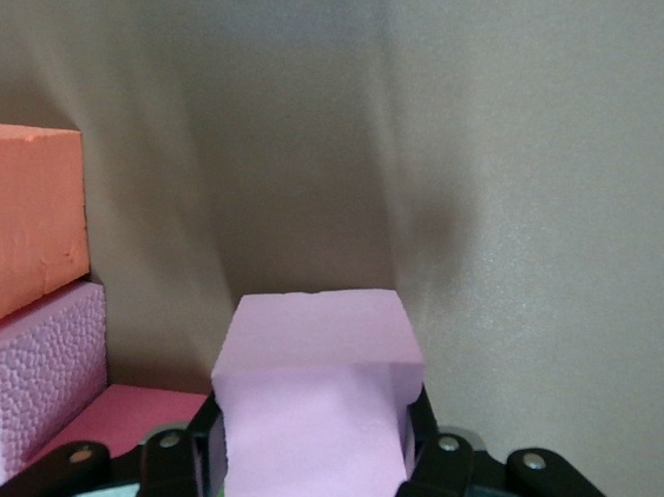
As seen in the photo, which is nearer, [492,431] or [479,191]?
[479,191]

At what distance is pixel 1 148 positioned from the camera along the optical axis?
0.507 feet

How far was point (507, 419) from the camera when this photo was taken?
0.194 m

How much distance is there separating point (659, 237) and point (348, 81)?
0.418 ft

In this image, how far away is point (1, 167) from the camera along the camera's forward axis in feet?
0.509

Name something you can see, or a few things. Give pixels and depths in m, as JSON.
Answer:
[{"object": "pink block", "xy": [319, 403], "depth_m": 0.131}, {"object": "orange block", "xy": [22, 226], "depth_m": 0.166}]

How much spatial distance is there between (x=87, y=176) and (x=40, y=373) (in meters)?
0.079

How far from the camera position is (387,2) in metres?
0.154

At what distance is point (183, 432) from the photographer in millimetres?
121

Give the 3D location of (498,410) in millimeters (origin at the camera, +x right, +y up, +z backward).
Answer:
(71, -69, -193)

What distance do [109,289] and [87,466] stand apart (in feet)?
0.377

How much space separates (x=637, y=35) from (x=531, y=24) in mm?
34

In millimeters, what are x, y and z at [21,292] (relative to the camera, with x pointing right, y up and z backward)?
(-112, -16, -169)

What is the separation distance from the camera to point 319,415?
132 millimetres

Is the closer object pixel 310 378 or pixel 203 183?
pixel 310 378

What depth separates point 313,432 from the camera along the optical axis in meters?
0.133

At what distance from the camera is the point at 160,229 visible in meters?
0.193

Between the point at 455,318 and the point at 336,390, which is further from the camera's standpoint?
the point at 455,318
